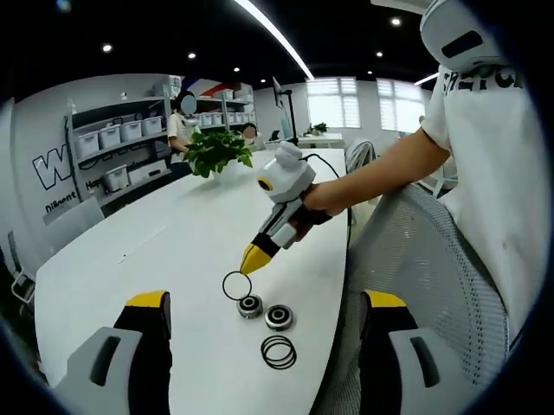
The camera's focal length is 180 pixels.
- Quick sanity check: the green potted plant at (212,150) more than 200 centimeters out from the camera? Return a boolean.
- false
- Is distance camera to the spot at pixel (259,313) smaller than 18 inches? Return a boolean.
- true
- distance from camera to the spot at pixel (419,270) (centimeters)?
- About 17.1 centimeters from the camera.
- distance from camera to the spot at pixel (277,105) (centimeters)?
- It's about 188.6 centimeters away.
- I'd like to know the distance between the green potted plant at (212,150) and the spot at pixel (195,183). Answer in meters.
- The distance is about 0.323 meters.
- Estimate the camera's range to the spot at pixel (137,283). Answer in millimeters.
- That's 320 millimeters.
